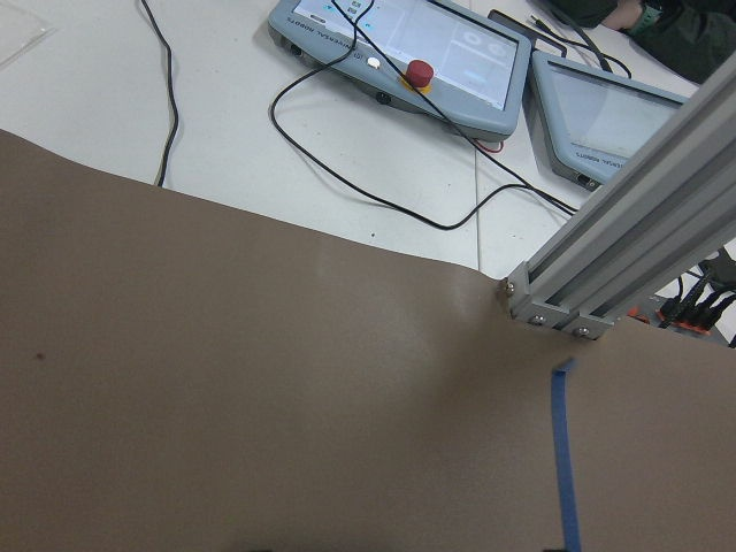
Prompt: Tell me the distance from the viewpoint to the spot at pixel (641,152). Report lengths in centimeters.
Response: 26.1 cm

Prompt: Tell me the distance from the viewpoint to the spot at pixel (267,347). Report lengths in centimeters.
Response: 28.3 cm

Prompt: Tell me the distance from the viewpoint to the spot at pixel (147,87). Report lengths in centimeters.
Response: 50.6 cm

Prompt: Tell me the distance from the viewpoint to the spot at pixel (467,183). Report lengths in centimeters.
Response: 57.1 cm

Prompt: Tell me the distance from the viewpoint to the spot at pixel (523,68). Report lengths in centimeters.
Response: 67.7 cm

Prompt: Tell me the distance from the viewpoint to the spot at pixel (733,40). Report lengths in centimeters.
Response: 84.2 cm

